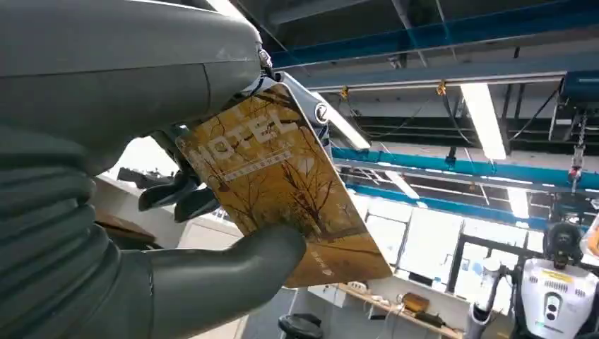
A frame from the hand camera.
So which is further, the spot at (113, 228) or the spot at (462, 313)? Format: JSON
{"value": "spot at (462, 313)"}
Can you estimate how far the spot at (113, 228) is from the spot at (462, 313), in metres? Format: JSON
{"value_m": 2.47}
